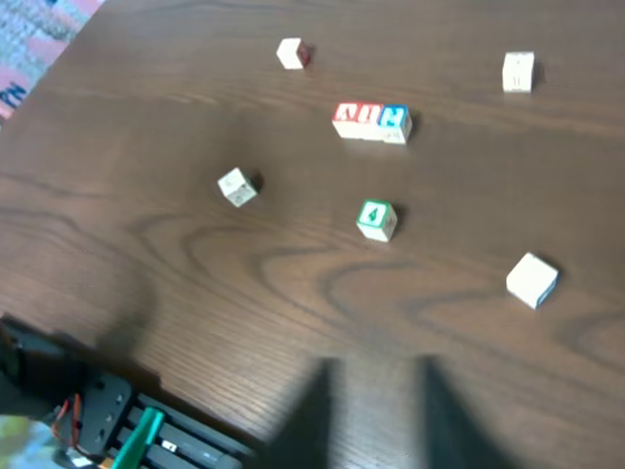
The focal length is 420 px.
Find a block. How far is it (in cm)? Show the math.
Pixel: (530, 279)
Edge pixels: (519, 297), (544, 262)
Apparent span = √((544 - 519)² + (297 - 262)²) = 43 px
Actual span ≈ 3.6 cm
Distance = focal length × actual span / apparent span = 420 × 3.6 / 43 = 35.2 cm
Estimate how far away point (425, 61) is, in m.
0.549
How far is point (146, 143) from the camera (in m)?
0.646
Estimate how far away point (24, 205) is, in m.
0.672
